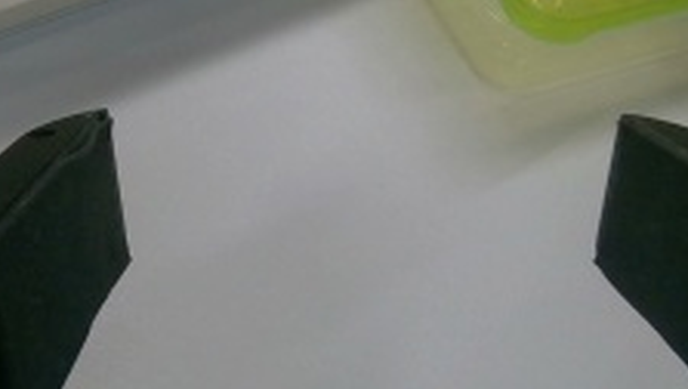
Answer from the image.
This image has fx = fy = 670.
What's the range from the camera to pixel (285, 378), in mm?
Maybe 199 millimeters.
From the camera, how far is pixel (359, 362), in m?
Pixel (359, 362) sits about 0.206 meters away.
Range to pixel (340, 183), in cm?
Its depth is about 23.8 centimeters.
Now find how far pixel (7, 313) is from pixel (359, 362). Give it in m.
They're about 0.144 meters apart.
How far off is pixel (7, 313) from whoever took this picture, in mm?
Looks like 73 millimeters.
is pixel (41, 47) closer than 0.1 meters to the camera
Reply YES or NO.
NO
